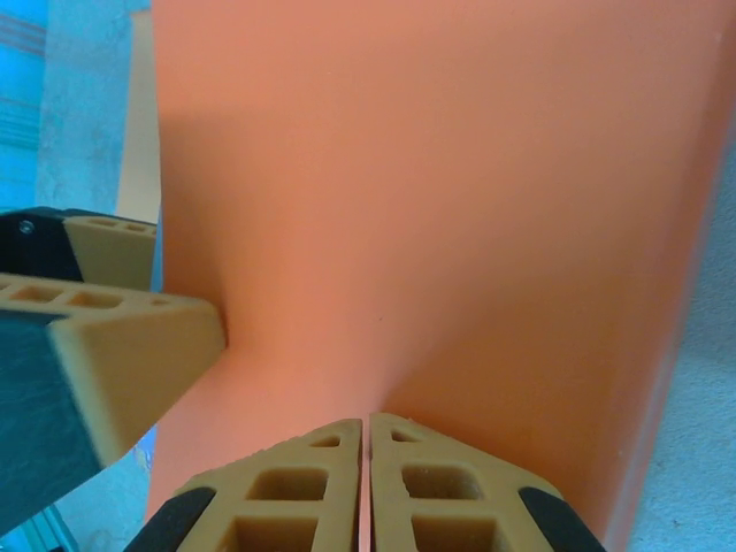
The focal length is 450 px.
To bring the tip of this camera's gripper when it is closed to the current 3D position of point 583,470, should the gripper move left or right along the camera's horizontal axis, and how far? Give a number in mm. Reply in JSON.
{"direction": "right", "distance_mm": 35}

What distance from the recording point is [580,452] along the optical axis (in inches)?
2.88

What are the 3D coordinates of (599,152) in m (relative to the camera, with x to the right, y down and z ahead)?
(0.037, -0.019, 0.070)

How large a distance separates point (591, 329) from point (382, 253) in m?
0.042

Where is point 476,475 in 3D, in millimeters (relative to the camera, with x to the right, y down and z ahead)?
(17, 31, 68)

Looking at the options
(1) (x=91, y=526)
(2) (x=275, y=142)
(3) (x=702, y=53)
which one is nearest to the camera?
(3) (x=702, y=53)

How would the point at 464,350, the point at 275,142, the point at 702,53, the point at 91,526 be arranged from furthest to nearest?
the point at 91,526 > the point at 275,142 > the point at 464,350 > the point at 702,53

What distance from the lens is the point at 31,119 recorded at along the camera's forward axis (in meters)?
0.508

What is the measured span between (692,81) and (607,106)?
0.011 m

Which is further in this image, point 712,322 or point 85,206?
point 85,206

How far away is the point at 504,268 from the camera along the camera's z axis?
8.1cm

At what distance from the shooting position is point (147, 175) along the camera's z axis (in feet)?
1.044

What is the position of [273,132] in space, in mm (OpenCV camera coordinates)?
(-22, -33, 106)

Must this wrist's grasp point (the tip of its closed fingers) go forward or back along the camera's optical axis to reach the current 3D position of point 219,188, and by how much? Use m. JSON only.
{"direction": "forward", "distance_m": 0.023}

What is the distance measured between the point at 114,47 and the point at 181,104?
314 millimetres

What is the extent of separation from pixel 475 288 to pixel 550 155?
0.085ft

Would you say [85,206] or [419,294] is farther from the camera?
[85,206]

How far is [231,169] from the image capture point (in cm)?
11.4

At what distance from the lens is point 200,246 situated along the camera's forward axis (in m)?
0.124

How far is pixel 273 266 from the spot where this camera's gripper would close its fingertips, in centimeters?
4.6

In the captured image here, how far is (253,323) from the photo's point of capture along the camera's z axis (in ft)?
0.382

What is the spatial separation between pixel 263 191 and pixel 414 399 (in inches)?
2.35

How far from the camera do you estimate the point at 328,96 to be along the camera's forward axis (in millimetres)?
96

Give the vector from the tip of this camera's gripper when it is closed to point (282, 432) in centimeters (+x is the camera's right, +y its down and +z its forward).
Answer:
(-2.2, 0.7, 2.1)

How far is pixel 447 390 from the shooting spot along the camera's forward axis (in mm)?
88

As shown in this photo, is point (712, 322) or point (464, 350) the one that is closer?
point (464, 350)

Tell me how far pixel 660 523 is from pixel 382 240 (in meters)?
0.110
